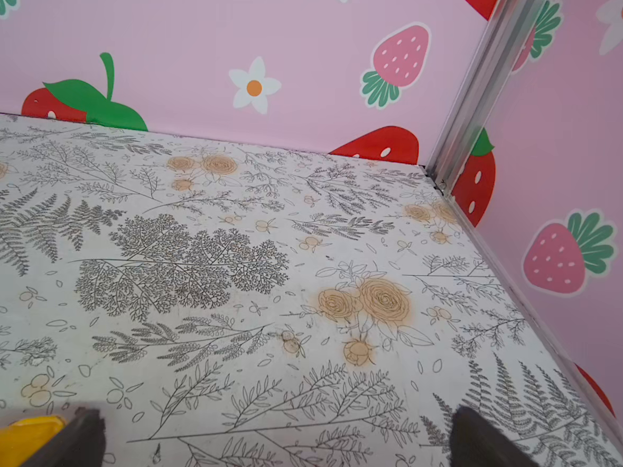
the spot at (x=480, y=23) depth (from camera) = 435mm
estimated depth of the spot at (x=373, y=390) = 231mm
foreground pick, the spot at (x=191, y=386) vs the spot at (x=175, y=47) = the spot at (x=191, y=386)
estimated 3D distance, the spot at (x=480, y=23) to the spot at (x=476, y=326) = 338mm
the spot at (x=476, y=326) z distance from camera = 295mm
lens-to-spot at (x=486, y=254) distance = 376mm
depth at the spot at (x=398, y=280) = 315mm
